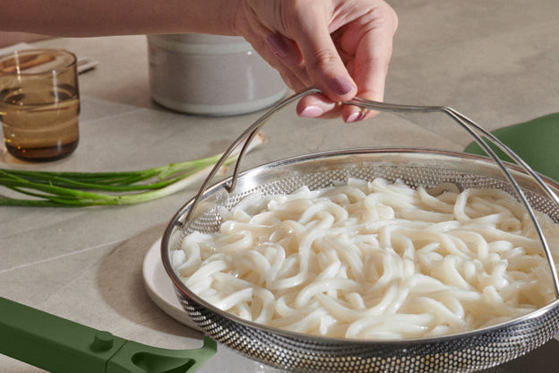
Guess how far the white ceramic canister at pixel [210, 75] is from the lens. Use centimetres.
135.5 cm

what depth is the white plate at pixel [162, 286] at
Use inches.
41.0 in

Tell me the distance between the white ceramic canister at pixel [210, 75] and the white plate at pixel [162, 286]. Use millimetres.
377 mm

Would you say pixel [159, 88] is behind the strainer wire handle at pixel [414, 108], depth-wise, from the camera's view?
yes

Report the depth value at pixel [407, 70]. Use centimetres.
151.8 cm

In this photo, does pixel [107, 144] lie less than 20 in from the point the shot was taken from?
no

